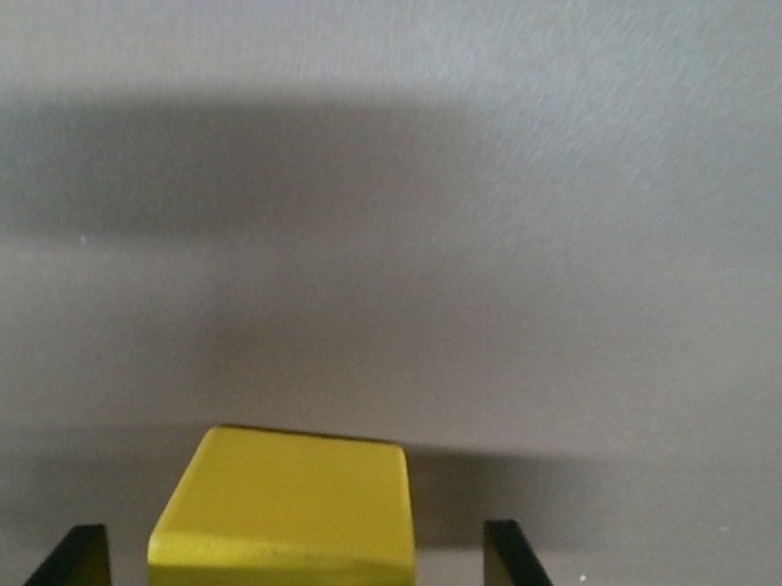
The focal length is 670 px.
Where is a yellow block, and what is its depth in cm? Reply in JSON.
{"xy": [281, 545], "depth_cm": 13.0}
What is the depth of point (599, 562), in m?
0.18
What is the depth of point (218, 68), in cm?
15.3
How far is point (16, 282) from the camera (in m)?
0.17
